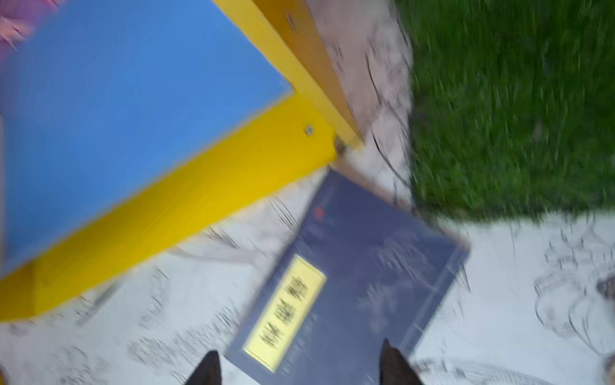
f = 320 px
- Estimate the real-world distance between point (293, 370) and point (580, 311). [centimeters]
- 21.8 cm
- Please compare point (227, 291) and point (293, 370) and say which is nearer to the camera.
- point (293, 370)
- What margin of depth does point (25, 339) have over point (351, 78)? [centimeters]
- 14.8 cm
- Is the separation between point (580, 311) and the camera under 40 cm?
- yes
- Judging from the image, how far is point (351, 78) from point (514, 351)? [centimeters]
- 24.9 cm
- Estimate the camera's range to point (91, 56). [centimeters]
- 25.1 cm
